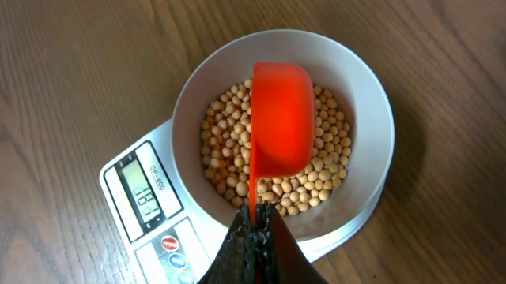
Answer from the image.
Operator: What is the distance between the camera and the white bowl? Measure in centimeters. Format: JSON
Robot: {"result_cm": 15.4}
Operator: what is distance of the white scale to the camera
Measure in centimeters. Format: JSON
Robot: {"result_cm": 19.8}
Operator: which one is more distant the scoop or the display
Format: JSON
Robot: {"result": "display"}
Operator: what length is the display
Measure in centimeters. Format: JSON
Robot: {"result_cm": 5.0}
